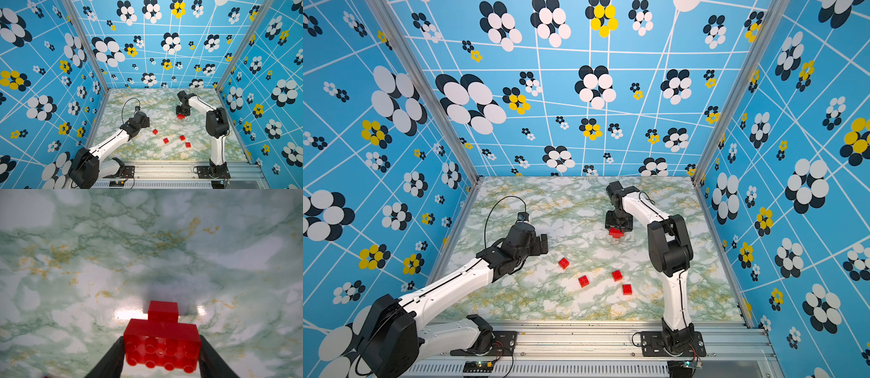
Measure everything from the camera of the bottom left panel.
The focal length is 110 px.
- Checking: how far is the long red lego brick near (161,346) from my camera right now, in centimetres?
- Looking through the camera, the long red lego brick near (161,346) is about 9 cm away.
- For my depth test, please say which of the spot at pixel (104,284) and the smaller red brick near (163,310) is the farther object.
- In this photo, of the spot at pixel (104,284) and the smaller red brick near (163,310), the more distant one is the spot at pixel (104,284).
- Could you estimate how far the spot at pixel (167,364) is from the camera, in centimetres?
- The z-distance from the camera to the spot at pixel (167,364) is 9 cm.
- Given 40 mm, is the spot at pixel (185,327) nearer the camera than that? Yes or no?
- No.
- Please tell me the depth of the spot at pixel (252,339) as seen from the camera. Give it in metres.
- From the viewpoint of this photo, the spot at pixel (252,339) is 0.13 m away.
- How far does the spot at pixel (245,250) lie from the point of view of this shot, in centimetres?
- The depth of the spot at pixel (245,250) is 9 cm.
